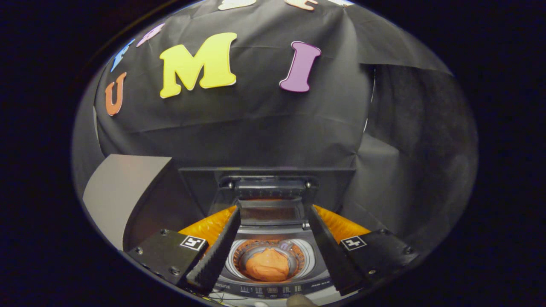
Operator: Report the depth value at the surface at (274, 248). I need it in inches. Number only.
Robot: 13.5
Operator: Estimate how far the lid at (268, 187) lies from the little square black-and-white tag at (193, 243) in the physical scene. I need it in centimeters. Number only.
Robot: 17.2
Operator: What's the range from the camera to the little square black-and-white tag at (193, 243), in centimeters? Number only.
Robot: 5.7
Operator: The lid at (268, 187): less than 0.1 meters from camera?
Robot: no
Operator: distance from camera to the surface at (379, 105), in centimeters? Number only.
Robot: 46.0
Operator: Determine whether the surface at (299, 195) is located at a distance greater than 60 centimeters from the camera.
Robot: no
